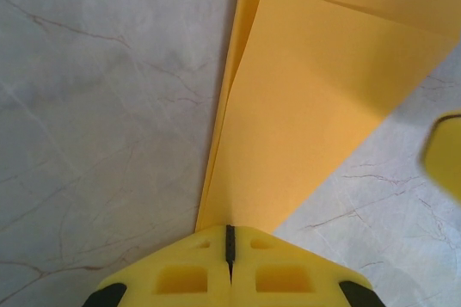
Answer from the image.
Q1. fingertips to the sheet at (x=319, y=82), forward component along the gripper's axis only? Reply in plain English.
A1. Projected onto the approach axis, the distance from the fingertips to the sheet at (x=319, y=82) comes to 0.022 metres.

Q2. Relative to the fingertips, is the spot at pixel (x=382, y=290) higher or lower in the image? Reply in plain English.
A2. The spot at pixel (x=382, y=290) is lower in the image.

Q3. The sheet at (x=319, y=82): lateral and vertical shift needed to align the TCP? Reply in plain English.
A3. In the wrist camera view, aligning the jaws with the sheet at (x=319, y=82) takes a move of 0.025 metres right and 0.040 metres up.

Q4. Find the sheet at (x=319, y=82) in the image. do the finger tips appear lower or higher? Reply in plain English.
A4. The finger tips are lower in the image.

